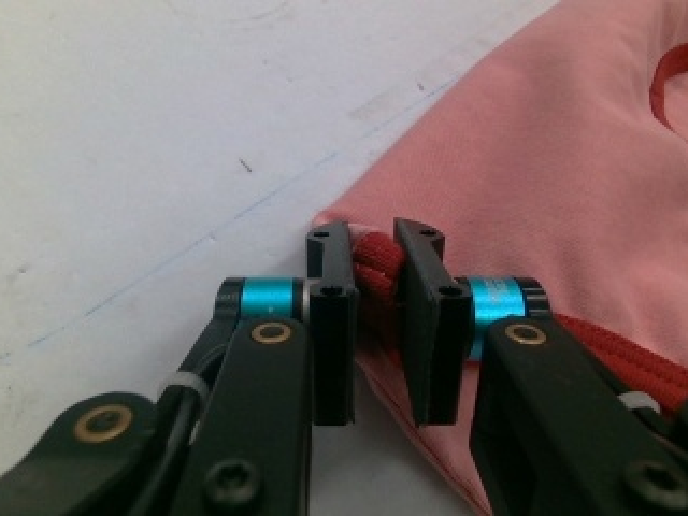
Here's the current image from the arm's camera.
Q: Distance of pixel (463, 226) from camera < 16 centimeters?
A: Yes
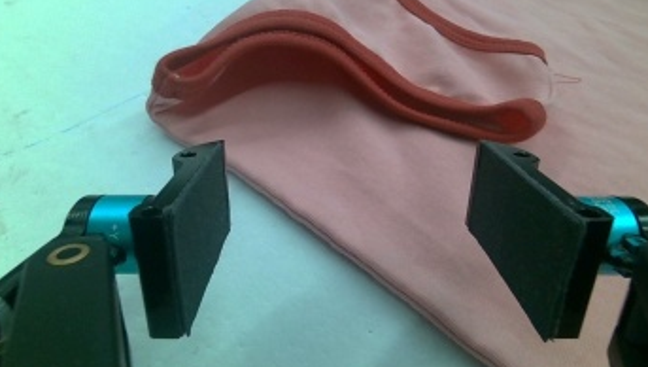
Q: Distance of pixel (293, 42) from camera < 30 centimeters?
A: Yes
